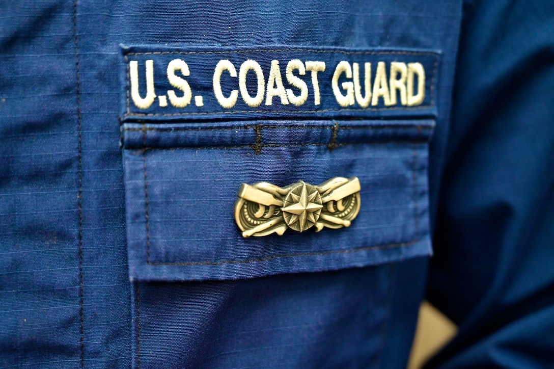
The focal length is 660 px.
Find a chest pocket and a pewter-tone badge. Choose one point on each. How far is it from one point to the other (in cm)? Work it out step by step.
Chest pocket: pixel (274, 154), depth: about 28.9 cm
Pewter-tone badge: pixel (297, 206), depth: about 28.5 cm
Offset in the image plane: about 2.4 cm
Depth offset = 28.9 - 28.5 = 0.4 cm
Total distance = sqrt(offset in the image plane^2 + depth offset^2) = sqrt(2.4^2 + 0.4^2) = 2.4 cm
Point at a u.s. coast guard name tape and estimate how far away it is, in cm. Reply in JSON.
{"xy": [274, 83], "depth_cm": 28.4}
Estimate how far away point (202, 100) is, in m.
0.277
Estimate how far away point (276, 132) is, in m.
0.287
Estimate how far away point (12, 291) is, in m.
0.276
